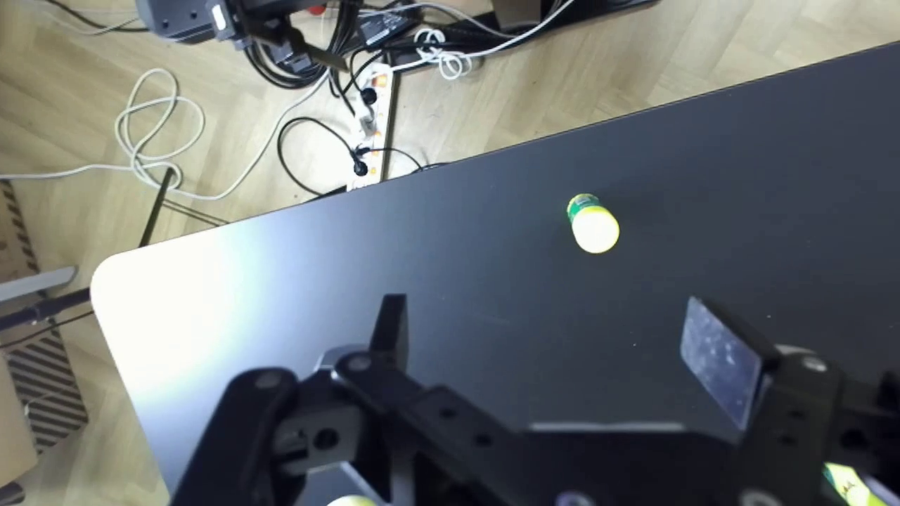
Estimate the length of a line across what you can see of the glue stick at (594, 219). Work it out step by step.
Actual size ~ 3.1 cm
Edge pixels: (574, 238), (607, 209)
Size in pixels = sqrt((607 - 574)**2 + (238 - 209)**2) = 44 px
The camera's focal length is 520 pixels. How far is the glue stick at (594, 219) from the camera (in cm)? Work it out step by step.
Distance = focal length * actual size / size in pixels = 520 * 3.1 / 44 = 36.6 cm
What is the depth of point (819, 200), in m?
0.451
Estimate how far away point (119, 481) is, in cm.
167.4
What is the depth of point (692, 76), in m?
1.119
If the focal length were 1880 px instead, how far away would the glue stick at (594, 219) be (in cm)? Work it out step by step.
Distance = focal length * actual size / size in pixels = 1880 * 3.1 / 44 = 132.5 cm
